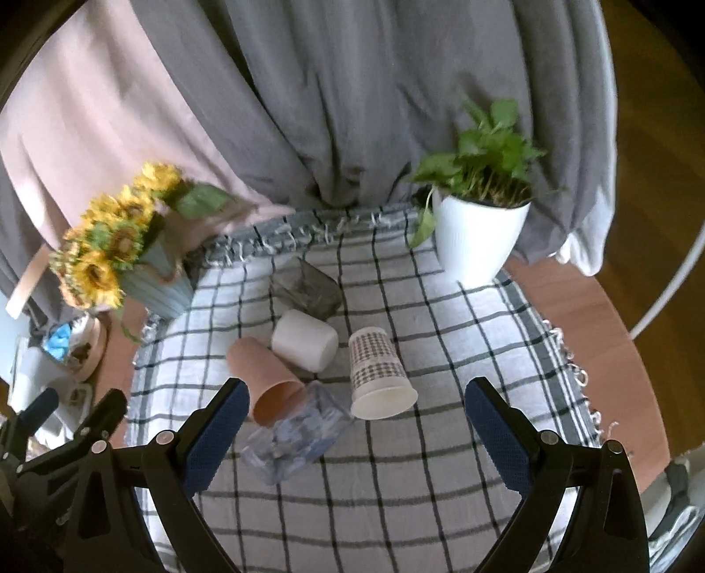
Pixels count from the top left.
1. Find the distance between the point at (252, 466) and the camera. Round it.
approximately 23 cm
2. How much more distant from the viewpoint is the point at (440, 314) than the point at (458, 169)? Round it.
approximately 12 cm
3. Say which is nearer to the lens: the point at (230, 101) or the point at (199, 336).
the point at (230, 101)
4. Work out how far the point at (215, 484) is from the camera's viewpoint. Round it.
approximately 26 cm
